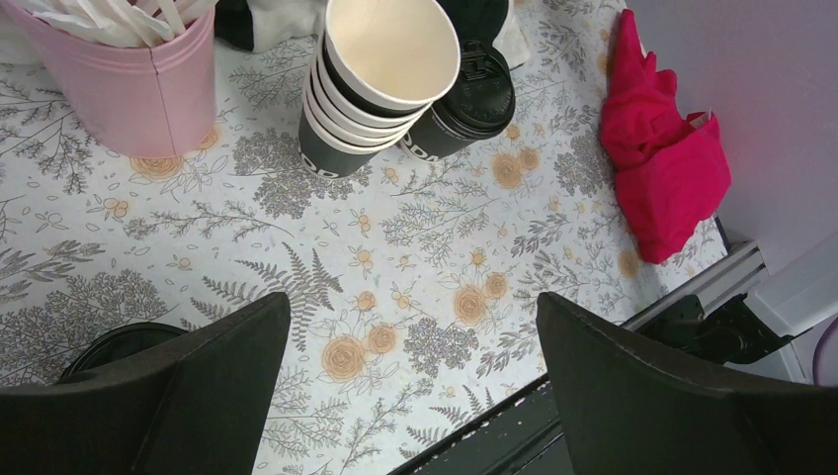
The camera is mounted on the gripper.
How much more must the gripper move forward for its fingers to be level with the lid at (478, 101)? 9.8 inches
Right or left: which way to slide the gripper toward the pink cup at (137, 91)? left
How much more forward travel do the fingers need to be level with the pink cup at (137, 91)? 6.0 inches
Left or right of the claw is the lid at (478, 101)? right
